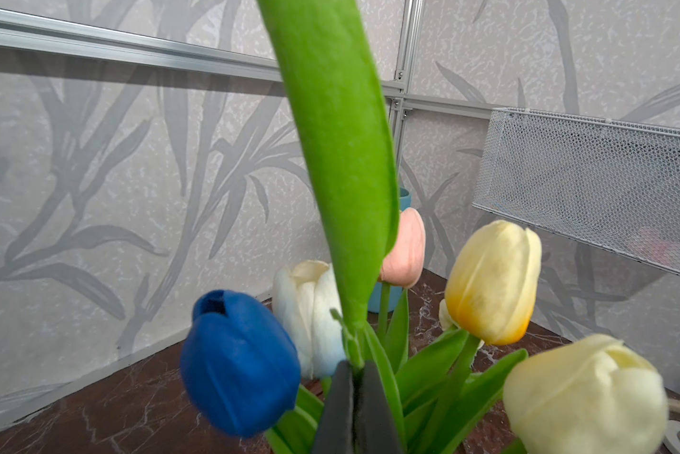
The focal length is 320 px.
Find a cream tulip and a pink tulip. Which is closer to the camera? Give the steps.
Cream tulip: pixel (584, 395), depth ≈ 9.1 cm
Pink tulip: pixel (403, 263), depth ≈ 16.7 cm
Compare the depths: 9.1 < 16.7
Closer to the camera: cream tulip
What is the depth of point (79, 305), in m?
0.414
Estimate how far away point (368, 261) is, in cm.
8.9
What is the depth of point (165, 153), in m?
0.447
